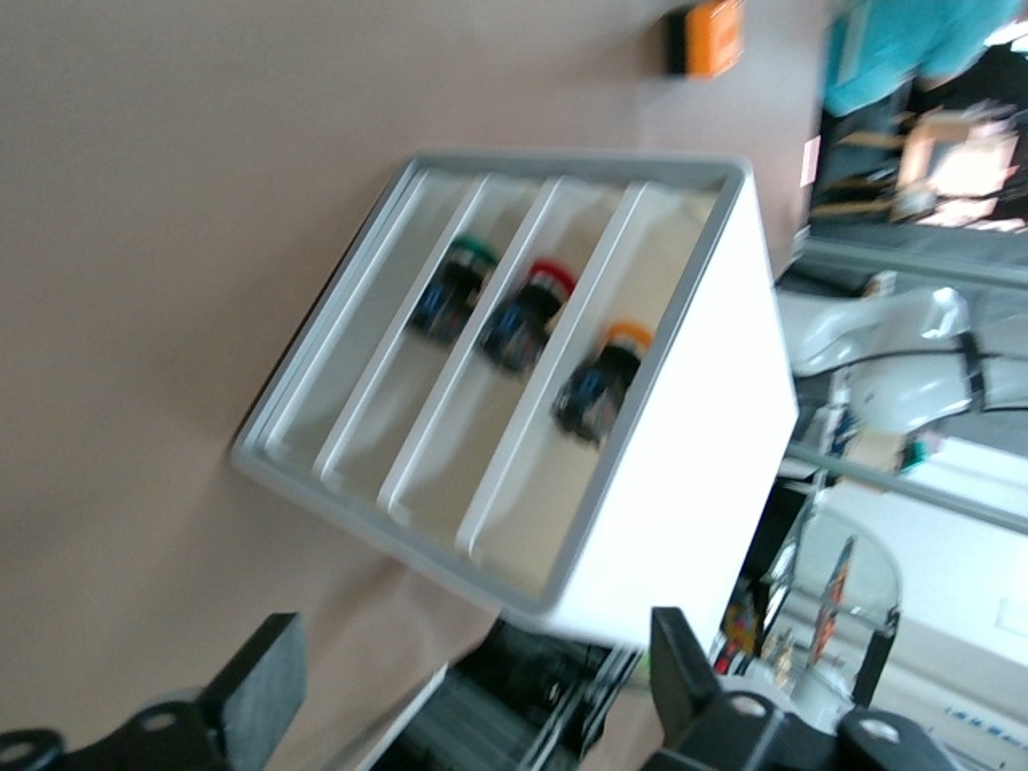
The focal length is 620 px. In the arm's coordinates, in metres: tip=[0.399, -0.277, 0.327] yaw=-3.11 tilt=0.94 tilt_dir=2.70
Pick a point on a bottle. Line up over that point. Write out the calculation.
Bottle: at (599, 383)
Spot straight below the gripper: (48, 345)
Offset right in the picture ≈ 0.211 m
Offset up in the picture ≈ -0.038 m
Picture right, in the arm's axes = (cos(yaw), sin(yaw)) = (cos(-3.11), sin(-3.11)) = (-1.000, -0.032)
Picture up, in the arm's axes = (-sin(yaw), cos(yaw)) = (0.032, -1.000)
Move = offset right * picture right + offset up * picture up = 0.211 * (-1.000, -0.032) + (-0.038) * (0.032, -1.000) = (-0.212, 0.031) m
Target = tip + move = (0.399, -0.277) + (-0.212, 0.031) = (0.187, -0.246) m
Length of the move = sqrt((-0.212)^2 + 0.031^2) = 0.214 m
Already lined up (within 0.02 m)? 0.214 >= 0.02, so no
